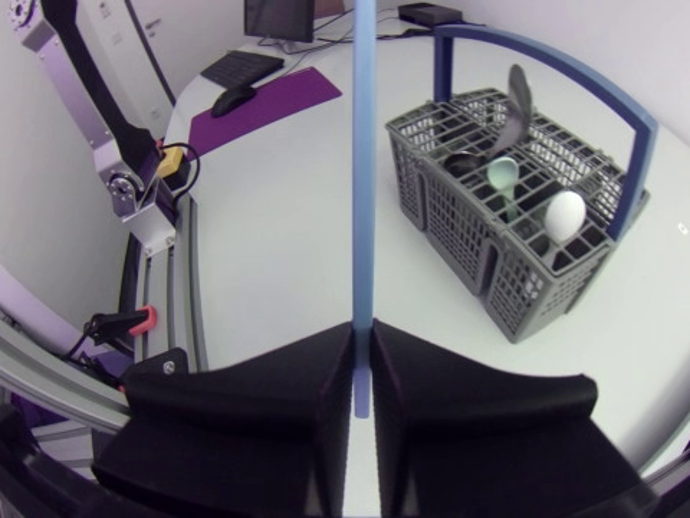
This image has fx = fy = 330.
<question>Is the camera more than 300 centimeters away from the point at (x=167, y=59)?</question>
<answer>no</answer>
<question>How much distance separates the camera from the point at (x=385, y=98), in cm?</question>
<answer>Approximately 56.7 centimeters.</answer>
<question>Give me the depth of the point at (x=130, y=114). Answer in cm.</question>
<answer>210.7 centimeters, roughly.</answer>
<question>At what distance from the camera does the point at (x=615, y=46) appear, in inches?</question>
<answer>I'd say 15.9 inches.</answer>
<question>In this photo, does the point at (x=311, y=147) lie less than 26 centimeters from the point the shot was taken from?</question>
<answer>no</answer>
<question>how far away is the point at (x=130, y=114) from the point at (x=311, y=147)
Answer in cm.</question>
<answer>Just about 257.6 centimeters.</answer>
